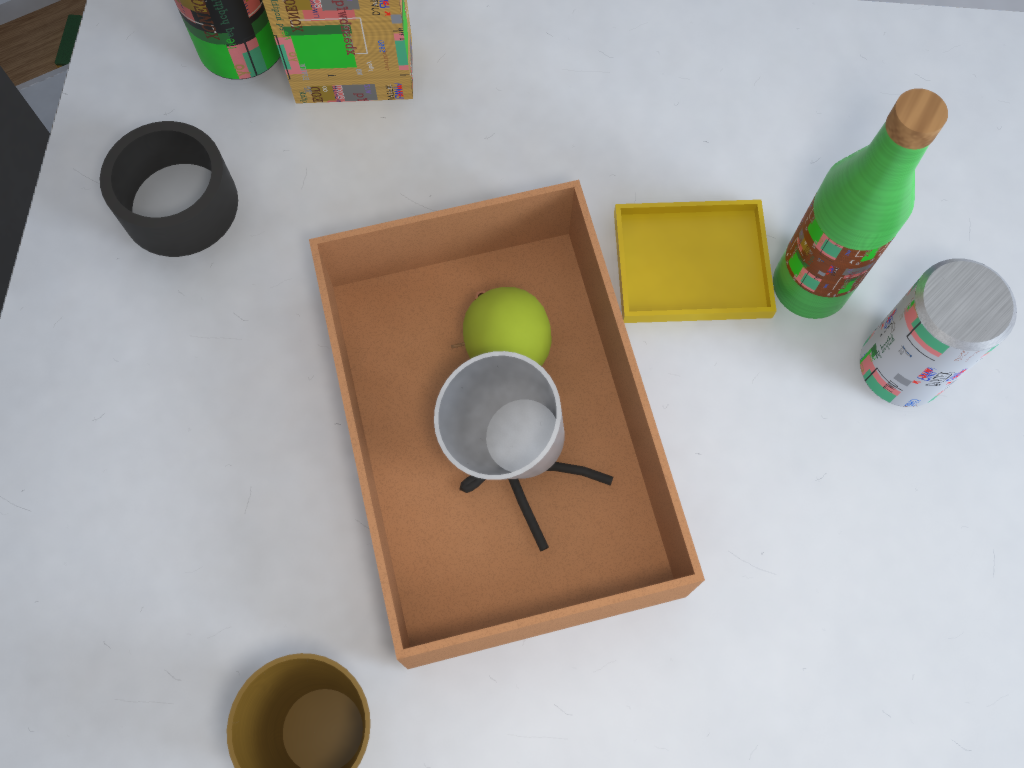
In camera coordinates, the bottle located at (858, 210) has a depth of 66cm.
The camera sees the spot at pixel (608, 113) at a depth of 87cm.
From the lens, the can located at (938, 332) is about 67cm away.
